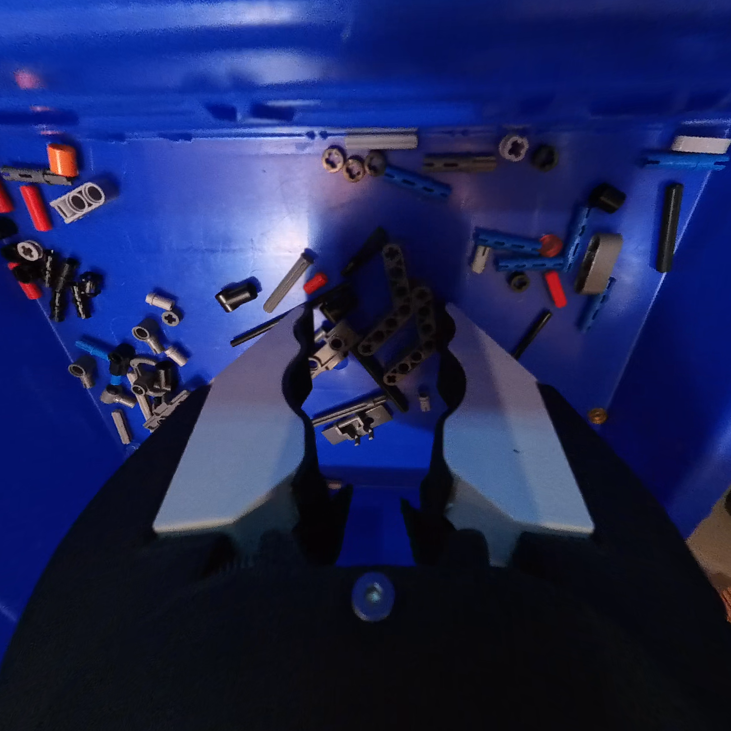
Please tell me the depth of the grey connector located at x=332, y=348 as seen from the camera.
A) 24.8 centimetres
B) 61.3 centimetres
C) 15.7 centimetres
D) 39.0 centimetres
C)
The blue bin located at x=412, y=51 — depth?
A) 4.1 centimetres
B) 8.9 centimetres
C) 1.9 centimetres
D) 19.3 centimetres
A)
Say the depth of the bin floor located at x=205, y=215.
A) 2.5 centimetres
B) 13.6 centimetres
C) 7.7 centimetres
D) 4.4 centimetres
B)
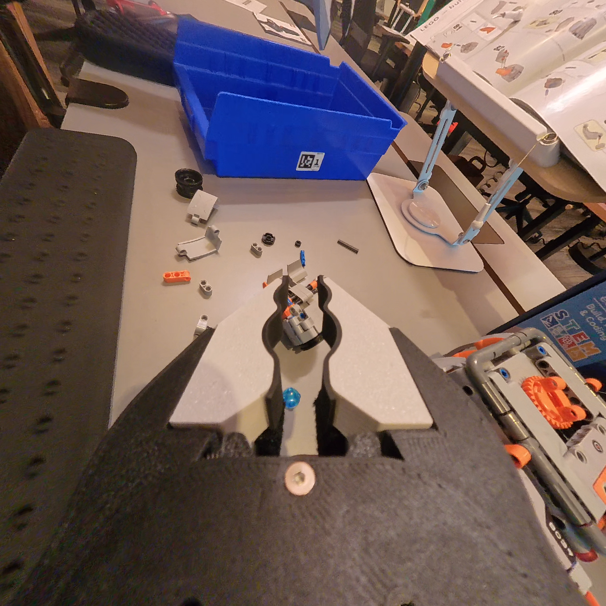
Please tell me the depth of the point at x=153, y=66 as seen from the camera.
A) 42.1 centimetres
B) 21.5 centimetres
C) 11.0 centimetres
A)
The black pin located at x=347, y=246 — depth?
A) 63.7 centimetres
B) 34.7 centimetres
C) 117.1 centimetres
D) 215.3 centimetres
B)
Say the depth of the black wheel located at x=187, y=182.
A) 30.6 centimetres
B) 60.2 centimetres
A)
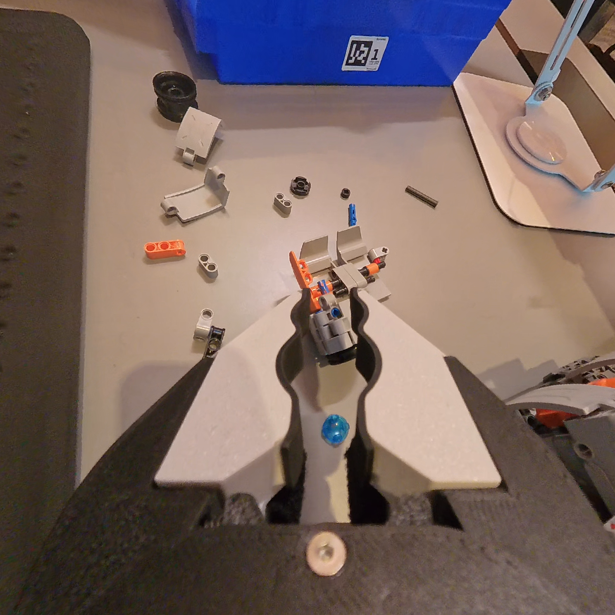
Please tell me the depth of the blue bin located at x=320, y=13 as seen from the camera.
A) 27.8 centimetres
B) 54.7 centimetres
C) 107.5 centimetres
D) 211.3 centimetres
A)
The orange beam located at x=164, y=248 — depth?
A) 236.8 centimetres
B) 108.1 centimetres
C) 49.4 centimetres
D) 22.6 centimetres
D)
Say the depth of the black wheel located at x=175, y=92.
A) 67.0 centimetres
B) 43.1 centimetres
C) 27.7 centimetres
C)
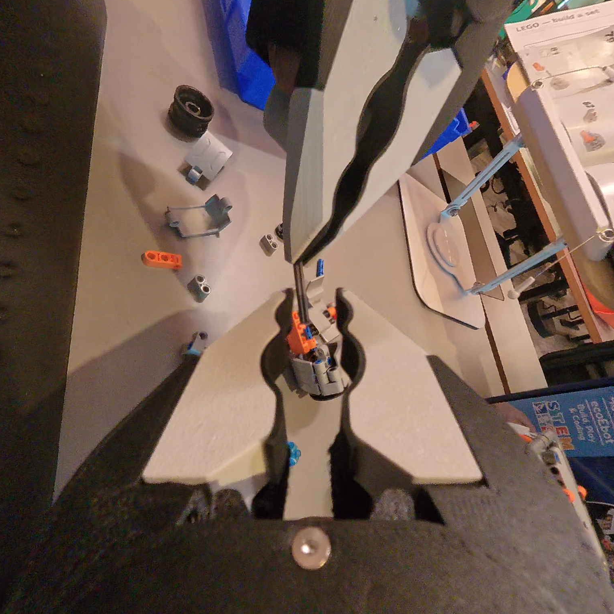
Please tell me the depth of the black wheel located at x=190, y=112 as seen from the camera.
A) 6.4 centimetres
B) 26.1 centimetres
C) 13.0 centimetres
B)
The orange beam located at x=162, y=259 — depth?
A) 22.0 centimetres
B) 43.0 centimetres
A)
Say the depth of the point at x=185, y=140.
A) 27.5 centimetres
B) 12.9 centimetres
C) 2.8 centimetres
D) 6.1 centimetres
A)
